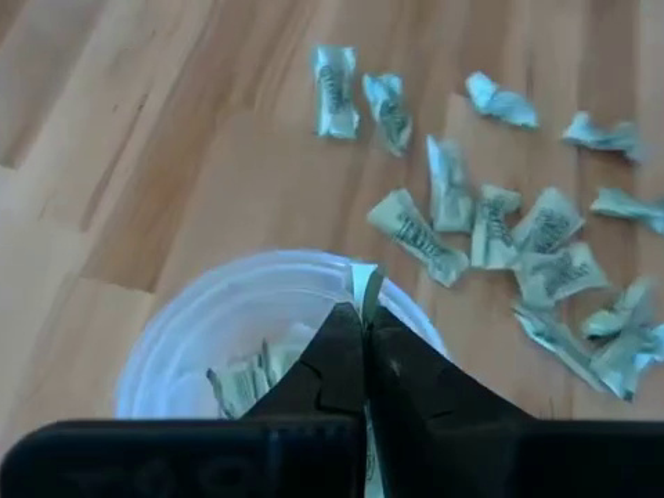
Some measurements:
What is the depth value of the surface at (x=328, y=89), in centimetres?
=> 27.2
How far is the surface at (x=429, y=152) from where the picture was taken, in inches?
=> 10.8
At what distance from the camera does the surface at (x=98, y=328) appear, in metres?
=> 0.216
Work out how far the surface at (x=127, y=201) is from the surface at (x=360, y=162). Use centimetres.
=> 13.2
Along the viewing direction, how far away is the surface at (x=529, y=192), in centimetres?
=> 27.7
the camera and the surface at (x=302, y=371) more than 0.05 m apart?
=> yes
